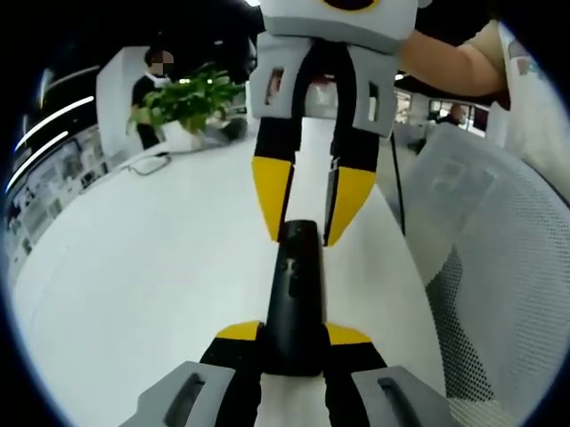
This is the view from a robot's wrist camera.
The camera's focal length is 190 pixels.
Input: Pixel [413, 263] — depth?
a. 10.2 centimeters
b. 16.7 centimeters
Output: b
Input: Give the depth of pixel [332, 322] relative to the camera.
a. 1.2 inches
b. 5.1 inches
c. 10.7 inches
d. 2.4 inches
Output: b
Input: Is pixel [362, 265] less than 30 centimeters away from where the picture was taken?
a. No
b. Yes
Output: b
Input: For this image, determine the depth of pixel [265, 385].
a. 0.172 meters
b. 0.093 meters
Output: b
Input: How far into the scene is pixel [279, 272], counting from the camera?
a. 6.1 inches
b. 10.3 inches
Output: a
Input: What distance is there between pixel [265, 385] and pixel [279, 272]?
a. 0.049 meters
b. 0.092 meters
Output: b
